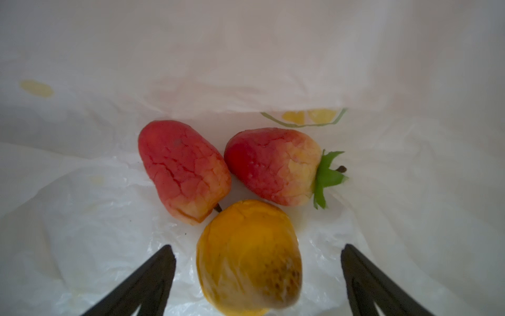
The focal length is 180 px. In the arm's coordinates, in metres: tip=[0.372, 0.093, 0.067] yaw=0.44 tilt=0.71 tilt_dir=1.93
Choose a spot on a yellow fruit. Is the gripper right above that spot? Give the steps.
Yellow fruit: pixel (248, 268)
Going straight down, the gripper lands at: (255, 254)
Gap right in the picture ≈ -0.004 m
Gap up in the picture ≈ -0.003 m
Picture right, in the arm's axes = (cos(yaw), sin(yaw)) = (cos(0.44), sin(0.44)) = (0.905, 0.426)
Picture up, in the arm's axes = (-sin(yaw), cos(yaw)) = (-0.426, 0.905)
Move = gap right × picture right + gap up × picture up = -0.004 × (0.905, 0.426) + (-0.003) × (-0.426, 0.905) = (-0.002, -0.004) m
Goal = tip + move = (0.372, 0.093) + (-0.002, -0.004) = (0.370, 0.089) m
Length of the move = √((-0.002)² + (-0.004)²) = 0.004 m
Lined up (within 0.02 m)? 0.004 < 0.02, so yes
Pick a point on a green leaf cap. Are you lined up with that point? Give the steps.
Green leaf cap: pixel (327, 177)
Going straight down, the gripper lands at: (255, 254)
Gap right in the picture ≈ 0.052 m
Gap up in the picture ≈ 0.040 m
Picture right, in the arm's axes = (cos(yaw), sin(yaw)) = (cos(0.44), sin(0.44)) = (0.905, 0.426)
Picture up, in the arm's axes = (-sin(yaw), cos(yaw)) = (-0.426, 0.905)
Move = gap right × picture right + gap up × picture up = 0.052 × (0.905, 0.426) + 0.040 × (-0.426, 0.905) = (0.030, 0.058) m
Goal = tip + move = (0.372, 0.093) + (0.030, 0.058) = (0.402, 0.151) m
Length of the move = √(0.030² + 0.058²) = 0.065 m
Lined up (within 0.02 m)? 0.065 ≥ 0.02, so no
